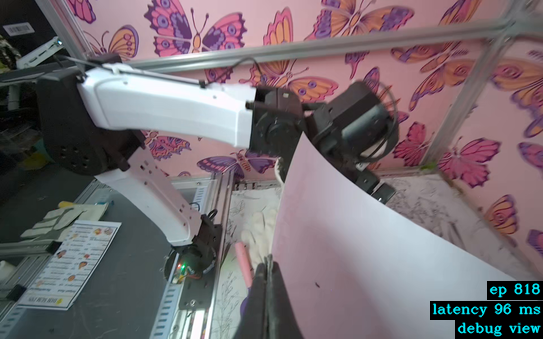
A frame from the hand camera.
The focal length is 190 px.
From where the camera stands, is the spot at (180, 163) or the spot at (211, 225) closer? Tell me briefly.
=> The spot at (211, 225) is the nearer one.
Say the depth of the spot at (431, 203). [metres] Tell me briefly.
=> It's roughly 0.569m from the lens.
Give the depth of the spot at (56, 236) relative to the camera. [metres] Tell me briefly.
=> About 0.579m from the camera.
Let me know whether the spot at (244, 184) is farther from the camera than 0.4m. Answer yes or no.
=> yes
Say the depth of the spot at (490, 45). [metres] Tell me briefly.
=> Somewhere near 0.475m.
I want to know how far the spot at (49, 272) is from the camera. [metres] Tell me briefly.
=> Depth: 0.515m.
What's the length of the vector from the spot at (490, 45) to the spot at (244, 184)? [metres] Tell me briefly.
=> roughly 0.772m
